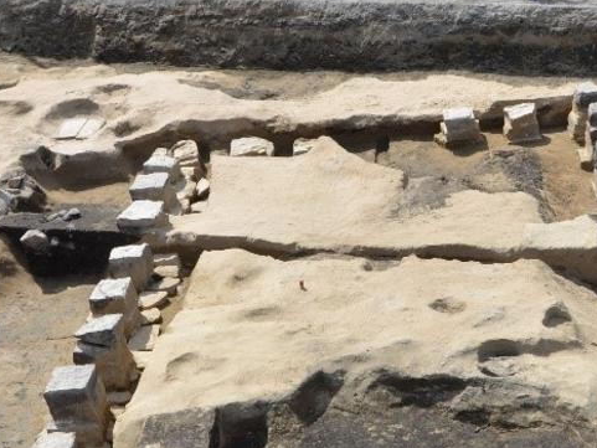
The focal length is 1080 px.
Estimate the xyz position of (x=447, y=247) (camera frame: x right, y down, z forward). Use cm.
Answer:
(134, 21, 965)

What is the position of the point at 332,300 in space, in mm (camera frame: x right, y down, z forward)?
(282, 638, 8926)

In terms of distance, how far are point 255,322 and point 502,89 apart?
6114mm

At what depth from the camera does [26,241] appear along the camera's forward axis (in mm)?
10750

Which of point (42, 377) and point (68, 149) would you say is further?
point (68, 149)

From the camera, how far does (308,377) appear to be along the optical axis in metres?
7.87

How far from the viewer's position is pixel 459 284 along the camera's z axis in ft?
29.6

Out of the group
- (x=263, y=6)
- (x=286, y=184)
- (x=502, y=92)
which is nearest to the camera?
(x=286, y=184)

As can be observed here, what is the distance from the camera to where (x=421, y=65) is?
1509cm

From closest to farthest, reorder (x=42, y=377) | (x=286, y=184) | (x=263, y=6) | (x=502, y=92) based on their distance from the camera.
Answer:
(x=42, y=377)
(x=286, y=184)
(x=502, y=92)
(x=263, y=6)

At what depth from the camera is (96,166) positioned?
12.8 meters

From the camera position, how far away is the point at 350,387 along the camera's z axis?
7.83 m

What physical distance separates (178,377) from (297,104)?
19.7 feet

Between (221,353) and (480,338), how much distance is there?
198 cm

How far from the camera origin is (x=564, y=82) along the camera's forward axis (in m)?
14.2

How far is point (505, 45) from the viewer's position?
14717mm

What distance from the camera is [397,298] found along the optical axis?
883cm

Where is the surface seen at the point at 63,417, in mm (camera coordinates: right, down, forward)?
(-1696, 1412, 7980)

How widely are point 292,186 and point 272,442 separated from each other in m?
4.08

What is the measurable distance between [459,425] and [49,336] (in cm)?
407

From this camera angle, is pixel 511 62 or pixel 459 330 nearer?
pixel 459 330

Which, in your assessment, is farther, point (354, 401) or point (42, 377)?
point (42, 377)

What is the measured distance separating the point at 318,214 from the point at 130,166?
10.7 feet
